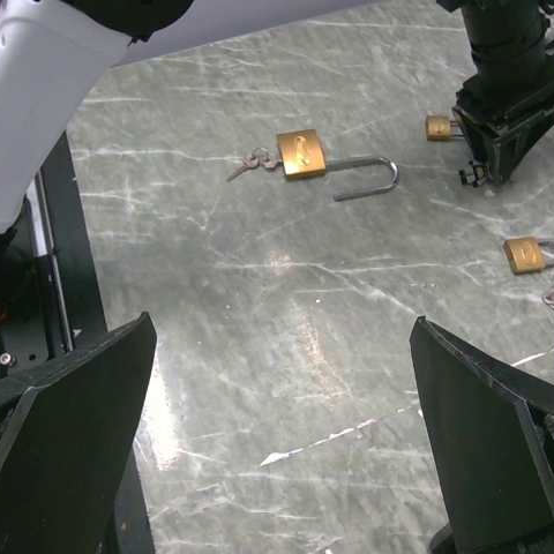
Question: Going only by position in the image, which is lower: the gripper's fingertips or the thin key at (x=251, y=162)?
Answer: The gripper's fingertips.

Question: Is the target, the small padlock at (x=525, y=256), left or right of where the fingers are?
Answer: Right.

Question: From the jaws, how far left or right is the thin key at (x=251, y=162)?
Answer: Left 5.0 cm.

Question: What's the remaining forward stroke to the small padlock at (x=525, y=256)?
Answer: 23.3 cm.

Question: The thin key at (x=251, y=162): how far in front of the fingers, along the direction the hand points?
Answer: 34.8 cm.

